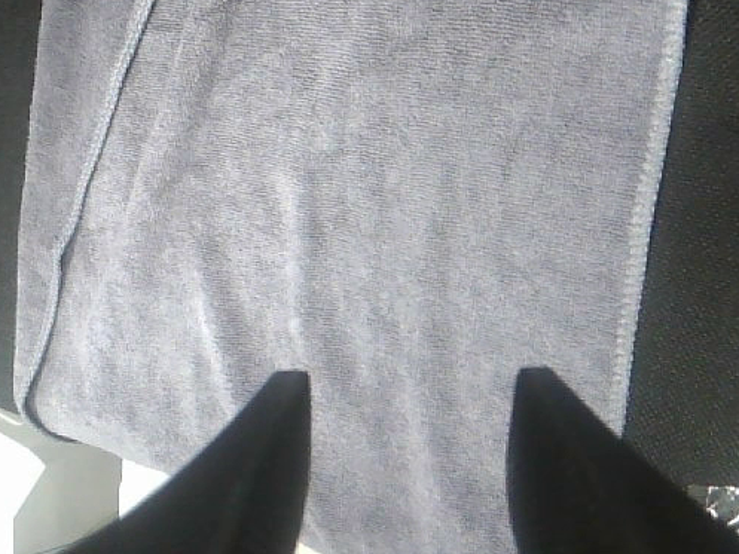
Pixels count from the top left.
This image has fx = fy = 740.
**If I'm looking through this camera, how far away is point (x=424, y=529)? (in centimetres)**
29.8 centimetres

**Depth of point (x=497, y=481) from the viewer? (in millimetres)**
277 millimetres

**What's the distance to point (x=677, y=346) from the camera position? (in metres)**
0.235 metres

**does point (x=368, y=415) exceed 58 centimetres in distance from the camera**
No

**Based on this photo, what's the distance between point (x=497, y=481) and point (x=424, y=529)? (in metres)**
0.040 metres

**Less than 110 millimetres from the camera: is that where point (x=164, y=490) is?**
Yes

